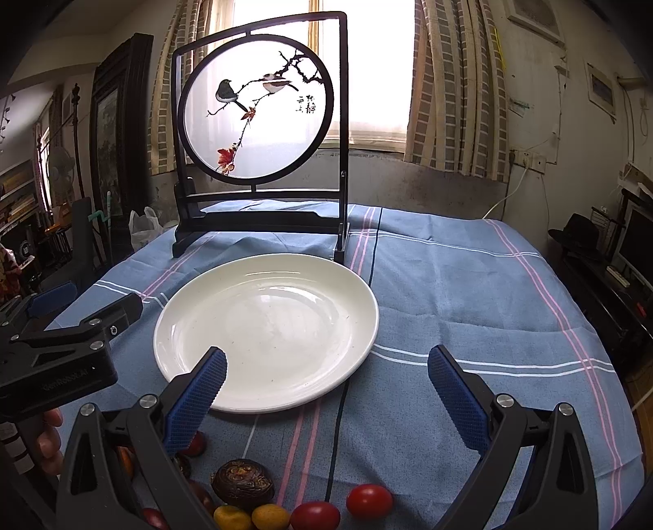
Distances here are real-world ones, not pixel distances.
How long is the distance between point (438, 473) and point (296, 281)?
289mm

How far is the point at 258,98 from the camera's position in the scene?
342mm

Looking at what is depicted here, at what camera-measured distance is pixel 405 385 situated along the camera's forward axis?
21.6 cm

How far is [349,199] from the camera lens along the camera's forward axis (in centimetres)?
109.7

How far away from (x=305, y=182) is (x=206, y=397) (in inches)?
44.27

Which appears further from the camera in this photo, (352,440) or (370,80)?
(370,80)

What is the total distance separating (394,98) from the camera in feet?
2.812

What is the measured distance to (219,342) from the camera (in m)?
0.256

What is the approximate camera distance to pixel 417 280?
14.56 inches

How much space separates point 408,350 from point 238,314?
0.678 feet

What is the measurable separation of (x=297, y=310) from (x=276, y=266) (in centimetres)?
9.2

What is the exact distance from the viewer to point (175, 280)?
36.4cm

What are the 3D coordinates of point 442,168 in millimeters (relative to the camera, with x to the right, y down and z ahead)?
(406, -389, 769)

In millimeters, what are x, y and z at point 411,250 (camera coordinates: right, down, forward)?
(158, -52, 455)

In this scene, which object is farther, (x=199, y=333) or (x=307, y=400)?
(x=199, y=333)

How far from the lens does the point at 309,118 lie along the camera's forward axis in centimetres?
36.3

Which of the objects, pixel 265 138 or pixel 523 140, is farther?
pixel 523 140

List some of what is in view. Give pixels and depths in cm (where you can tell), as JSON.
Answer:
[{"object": "tall black-framed round bird screen", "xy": [261, 135], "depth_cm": 38.0}, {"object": "dark brown wrinkled fruit", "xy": [242, 483], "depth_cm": 11.7}, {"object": "black cable", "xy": [336, 431]}, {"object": "empty white plate", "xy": [265, 326], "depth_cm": 28.1}]
